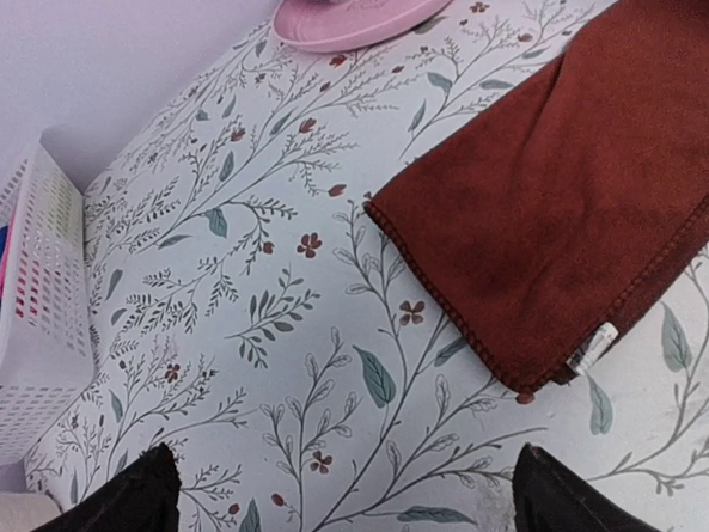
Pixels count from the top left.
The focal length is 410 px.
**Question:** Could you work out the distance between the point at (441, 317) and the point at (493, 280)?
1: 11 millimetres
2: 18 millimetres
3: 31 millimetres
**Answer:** 3

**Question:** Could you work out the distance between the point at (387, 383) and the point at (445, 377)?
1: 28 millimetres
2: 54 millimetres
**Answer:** 1

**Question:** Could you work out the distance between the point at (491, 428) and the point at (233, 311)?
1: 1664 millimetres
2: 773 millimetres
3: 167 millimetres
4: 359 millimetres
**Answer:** 3

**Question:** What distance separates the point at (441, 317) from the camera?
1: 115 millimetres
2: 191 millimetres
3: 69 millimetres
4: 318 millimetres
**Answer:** 2

